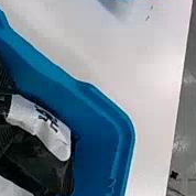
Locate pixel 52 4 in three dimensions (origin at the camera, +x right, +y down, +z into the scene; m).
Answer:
(-0.059, -0.120, 0.312)

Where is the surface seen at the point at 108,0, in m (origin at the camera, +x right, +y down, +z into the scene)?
(0.017, -0.158, 0.394)

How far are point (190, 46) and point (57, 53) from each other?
2.444 m

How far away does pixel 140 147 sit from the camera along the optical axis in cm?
37.3

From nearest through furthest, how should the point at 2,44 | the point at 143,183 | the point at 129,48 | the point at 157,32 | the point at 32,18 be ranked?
the point at 2,44 < the point at 32,18 < the point at 143,183 < the point at 129,48 < the point at 157,32

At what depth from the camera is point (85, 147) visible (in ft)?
0.862

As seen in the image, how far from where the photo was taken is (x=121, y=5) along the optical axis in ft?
1.371

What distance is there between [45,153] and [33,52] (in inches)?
3.32

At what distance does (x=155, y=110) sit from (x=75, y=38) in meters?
0.194

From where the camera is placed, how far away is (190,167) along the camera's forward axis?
2.017m

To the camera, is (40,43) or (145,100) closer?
(40,43)

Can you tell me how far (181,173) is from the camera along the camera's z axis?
1.917m

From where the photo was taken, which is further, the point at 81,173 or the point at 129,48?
the point at 129,48

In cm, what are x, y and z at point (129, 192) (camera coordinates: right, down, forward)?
(4.4, 13.4, 33.6)

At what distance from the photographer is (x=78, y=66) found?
0.321 m

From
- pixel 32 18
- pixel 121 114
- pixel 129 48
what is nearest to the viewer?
pixel 121 114

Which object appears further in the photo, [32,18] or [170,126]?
[170,126]

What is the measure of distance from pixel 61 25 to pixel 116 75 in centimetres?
11.1

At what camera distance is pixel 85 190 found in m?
0.229

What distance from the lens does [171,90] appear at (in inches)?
18.72

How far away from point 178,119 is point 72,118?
6.409 feet

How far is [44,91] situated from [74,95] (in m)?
0.027

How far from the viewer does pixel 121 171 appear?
22.5cm
